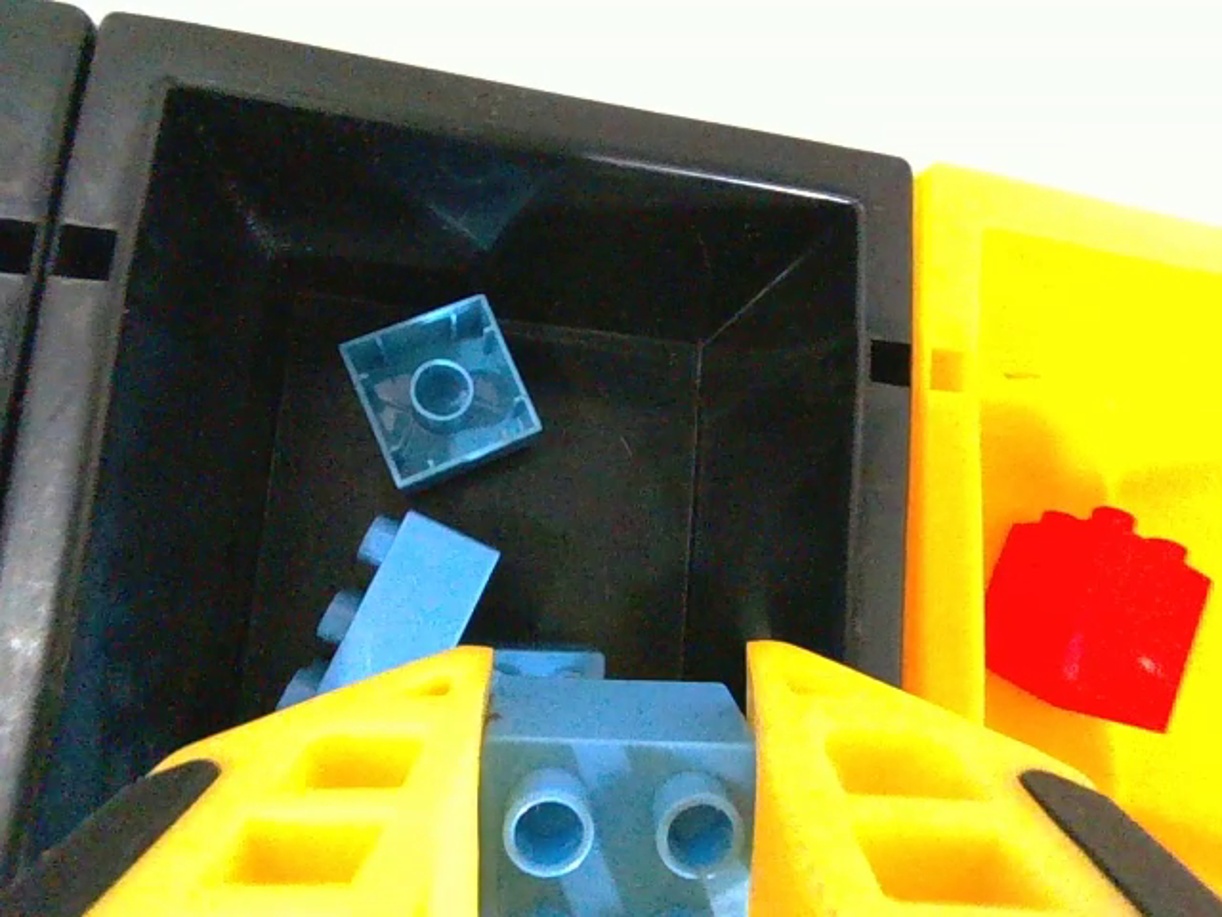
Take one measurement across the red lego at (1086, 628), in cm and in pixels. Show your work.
Actual size: about 4.9 cm
Edge pixels: (1063, 706), (1121, 511)
Apparent size = sqrt((1121 - 1063)^2 + (706 - 511)^2) = 203 px
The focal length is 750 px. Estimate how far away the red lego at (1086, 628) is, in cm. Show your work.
Distance from the camera = focal length * actual size / apparent size = 750 * 4.9 / 203 = 18.1 cm
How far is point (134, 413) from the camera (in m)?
0.10
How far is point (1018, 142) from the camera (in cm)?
22.1
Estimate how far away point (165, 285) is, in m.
0.10
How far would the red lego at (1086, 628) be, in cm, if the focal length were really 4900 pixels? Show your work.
Distance from the camera = focal length * actual size / apparent size = 4900 * 4.9 / 203 = 118.3 cm
